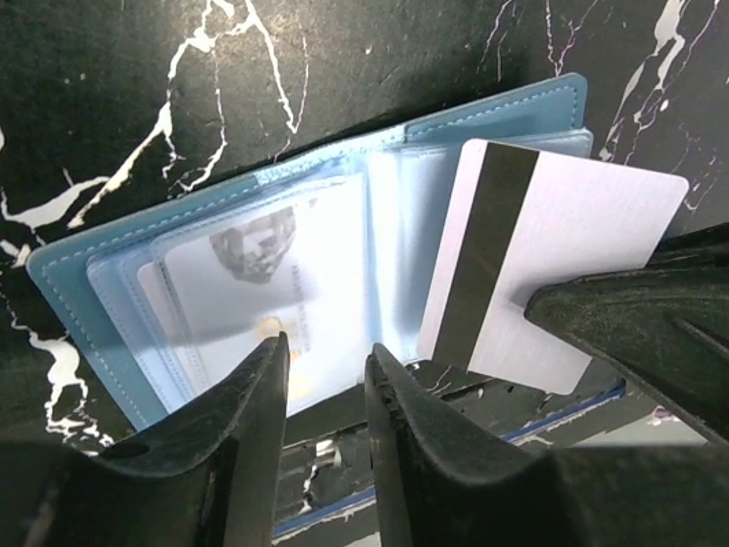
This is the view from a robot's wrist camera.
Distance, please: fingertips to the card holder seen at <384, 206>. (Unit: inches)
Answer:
1.8
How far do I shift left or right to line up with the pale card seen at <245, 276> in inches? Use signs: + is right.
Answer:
-0.9
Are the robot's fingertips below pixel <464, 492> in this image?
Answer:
no
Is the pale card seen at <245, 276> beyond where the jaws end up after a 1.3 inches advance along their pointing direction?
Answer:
no
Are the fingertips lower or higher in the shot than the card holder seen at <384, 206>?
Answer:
lower
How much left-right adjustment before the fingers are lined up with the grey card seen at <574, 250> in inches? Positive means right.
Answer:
+2.7
